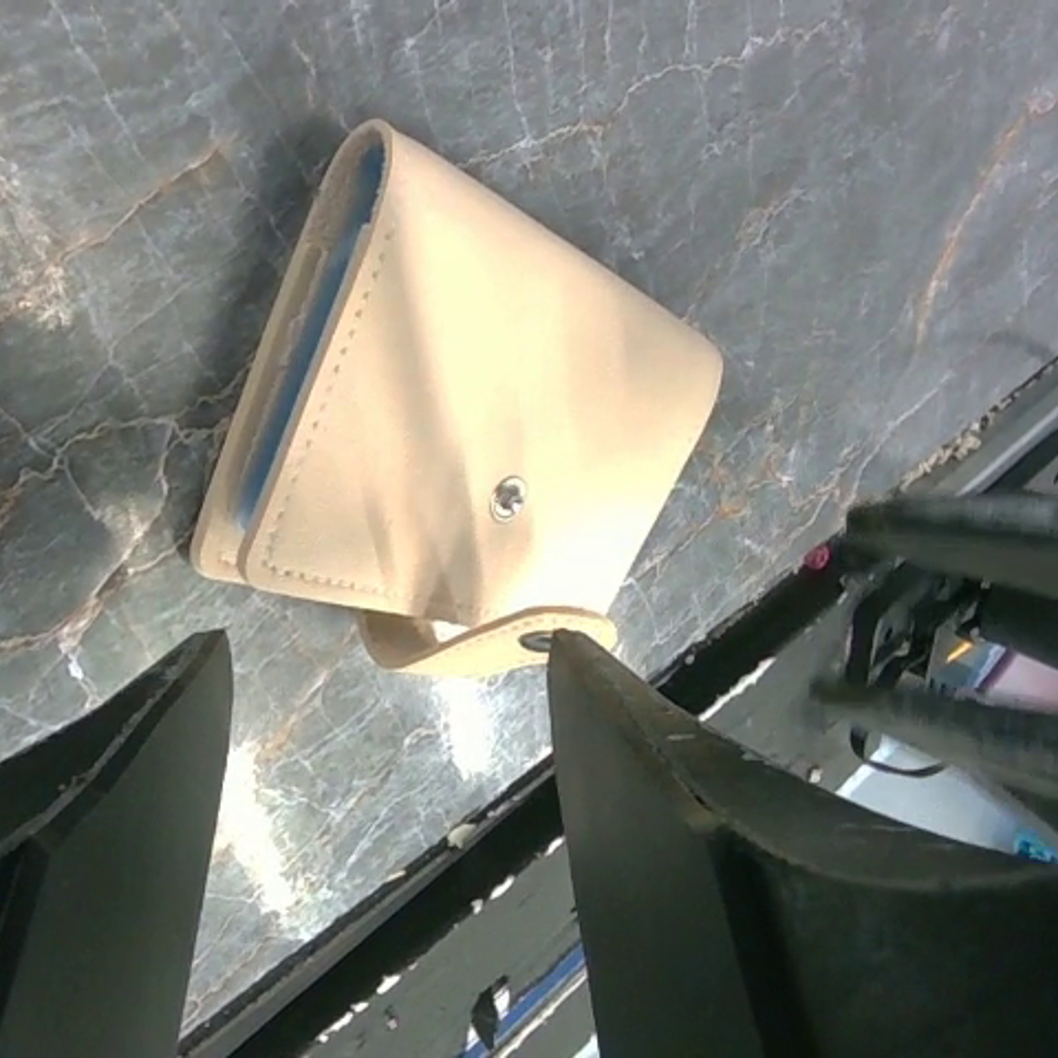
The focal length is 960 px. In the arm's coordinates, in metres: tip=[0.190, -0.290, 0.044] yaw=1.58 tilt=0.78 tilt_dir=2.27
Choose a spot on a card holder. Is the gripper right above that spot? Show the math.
Card holder: pixel (472, 408)
Where the gripper would land: (329, 611)
Error right in the picture ≈ 0.030 m
Error up in the picture ≈ 0.030 m
Picture right, in the arm's axes = (cos(yaw), sin(yaw)) = (cos(1.58), sin(1.58)) = (-0.009, 1.000)
Picture up, in the arm's axes = (-sin(yaw), cos(yaw)) = (-1.000, -0.009)
Move = error right × picture right + error up × picture up = 0.030 × (-0.009, 1.000) + 0.030 × (-1.000, -0.009) = (-0.030, 0.030) m
New position = tip + move = (0.190, -0.290) + (-0.030, 0.030) = (0.160, -0.260) m
Length of the move = √((-0.030)² + 0.030²) = 0.042 m
Lined up (within 0.02 m)? 0.042 ≥ 0.02, so no
